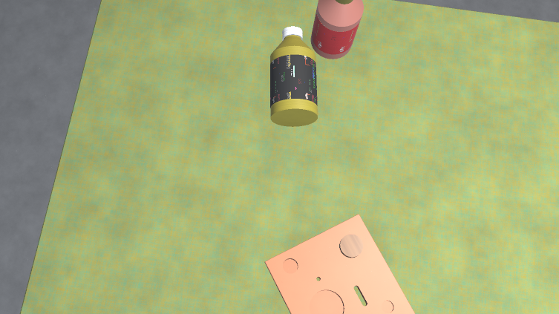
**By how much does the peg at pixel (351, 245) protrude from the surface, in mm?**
8 millimetres.

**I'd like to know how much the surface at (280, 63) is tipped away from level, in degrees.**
38 deg.

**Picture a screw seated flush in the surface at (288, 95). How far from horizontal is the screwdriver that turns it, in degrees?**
72 deg.

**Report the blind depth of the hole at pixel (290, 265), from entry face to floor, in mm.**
8 millimetres.

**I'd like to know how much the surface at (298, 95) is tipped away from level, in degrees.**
6 deg.

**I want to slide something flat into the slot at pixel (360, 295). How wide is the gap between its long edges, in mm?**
7 millimetres.

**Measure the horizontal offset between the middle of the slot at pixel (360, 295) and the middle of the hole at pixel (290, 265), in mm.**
101 millimetres.

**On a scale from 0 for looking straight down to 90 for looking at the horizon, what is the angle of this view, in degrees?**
19 deg.

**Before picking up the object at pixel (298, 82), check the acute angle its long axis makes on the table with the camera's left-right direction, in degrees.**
89 deg.

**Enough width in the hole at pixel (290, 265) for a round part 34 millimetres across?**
No.

